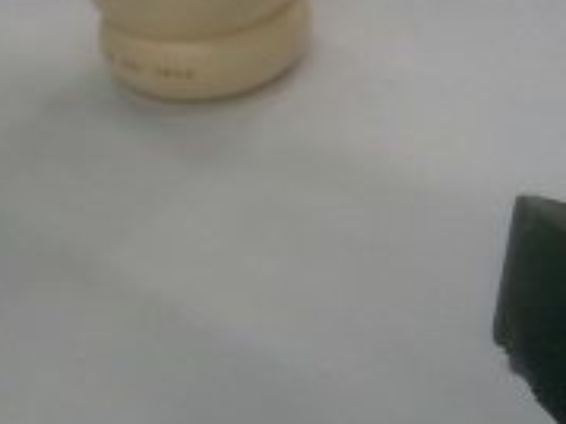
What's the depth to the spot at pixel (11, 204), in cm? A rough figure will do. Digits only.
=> 27
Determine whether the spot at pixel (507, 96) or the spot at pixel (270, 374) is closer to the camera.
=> spot at pixel (270, 374)
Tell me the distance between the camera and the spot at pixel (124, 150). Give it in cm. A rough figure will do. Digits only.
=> 29
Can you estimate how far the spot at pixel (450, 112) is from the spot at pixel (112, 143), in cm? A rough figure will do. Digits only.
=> 14
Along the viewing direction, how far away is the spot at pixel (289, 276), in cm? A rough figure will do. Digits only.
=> 23
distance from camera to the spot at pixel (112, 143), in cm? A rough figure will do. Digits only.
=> 29
